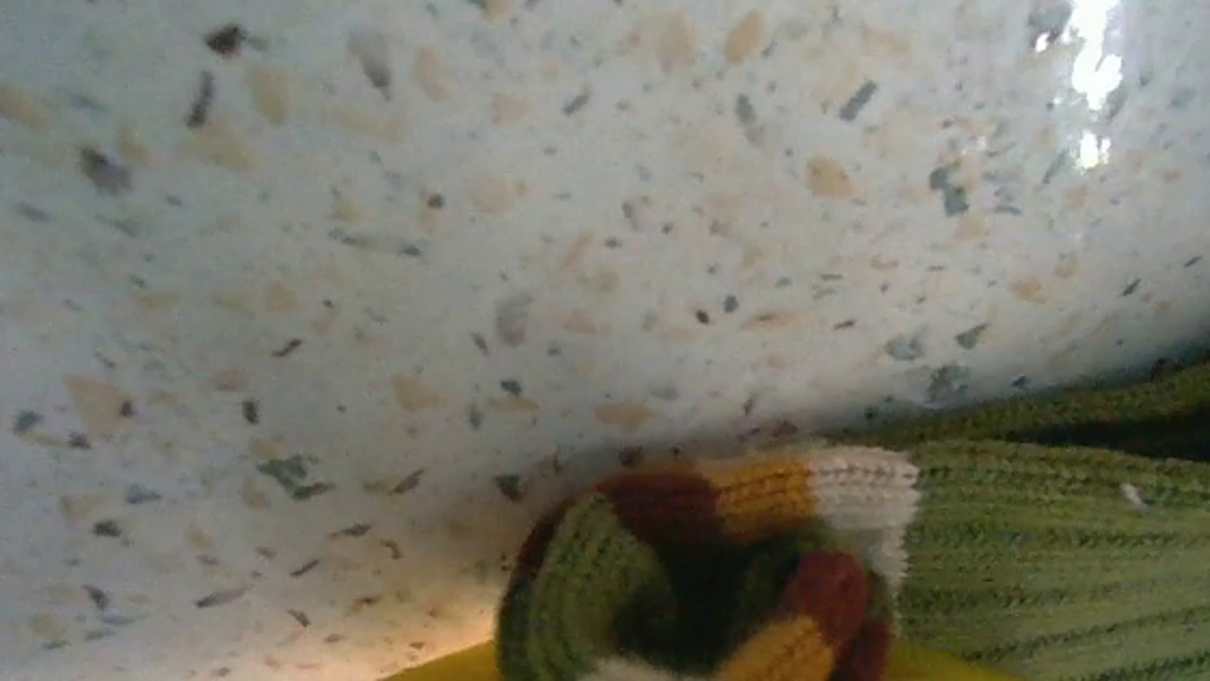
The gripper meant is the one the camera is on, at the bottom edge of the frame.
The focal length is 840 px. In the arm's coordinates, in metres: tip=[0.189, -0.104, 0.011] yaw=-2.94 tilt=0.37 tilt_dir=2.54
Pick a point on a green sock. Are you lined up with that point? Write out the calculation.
Green sock: pixel (1081, 552)
Going straight down, the gripper lands at: (692, 627)
Gap right in the picture ≈ 0.039 m
Gap up in the picture ≈ 0.015 m
Picture right, in the arm's axes = (cos(yaw), sin(yaw)) = (cos(-2.94), sin(-2.94)) = (-0.980, -0.200)
Picture up, in the arm's axes = (-sin(yaw), cos(yaw)) = (0.200, -0.980)
Move = gap right × picture right + gap up × picture up = 0.039 × (-0.980, -0.200) + 0.015 × (0.200, -0.980) = (-0.035, -0.022) m
New position = tip + move = (0.189, -0.104) + (-0.035, -0.022) = (0.154, -0.126) m
Distance to move = √((-0.035)² + (-0.022)²) = 0.041 m
Lined up (within 0.02 m)? 0.041 ≥ 0.02, so no
